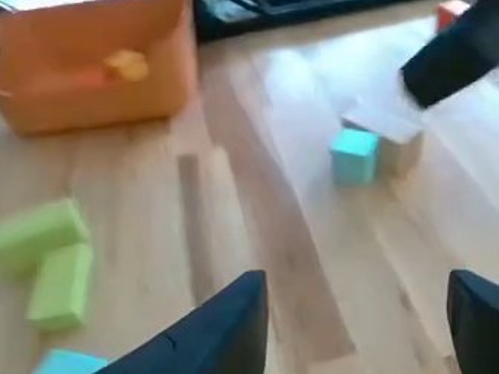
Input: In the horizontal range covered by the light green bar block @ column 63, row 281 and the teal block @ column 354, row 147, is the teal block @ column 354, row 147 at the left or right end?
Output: Right
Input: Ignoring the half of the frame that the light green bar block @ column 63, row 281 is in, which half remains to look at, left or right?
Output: Right
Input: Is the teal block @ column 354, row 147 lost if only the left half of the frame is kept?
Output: Yes
